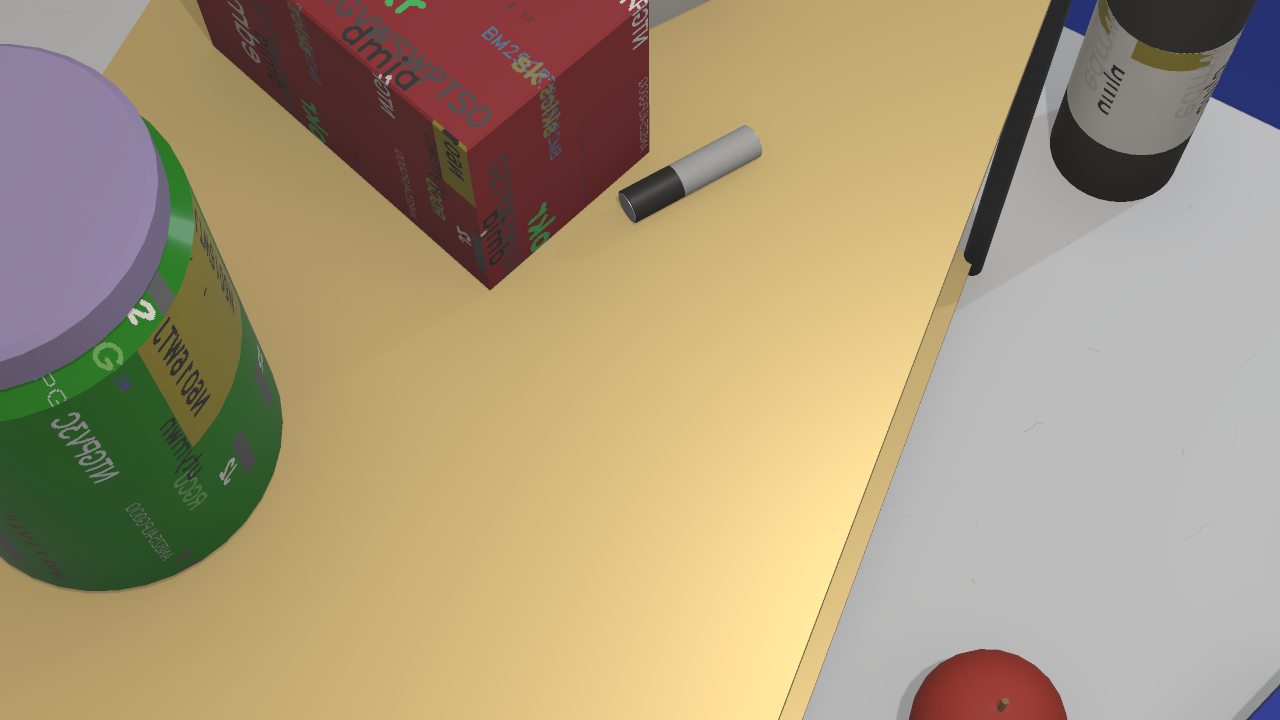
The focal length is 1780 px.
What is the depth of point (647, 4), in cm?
46.9
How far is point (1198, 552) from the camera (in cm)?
75.2
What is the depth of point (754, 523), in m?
0.480
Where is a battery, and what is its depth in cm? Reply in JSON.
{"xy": [690, 173], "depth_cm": 51.8}
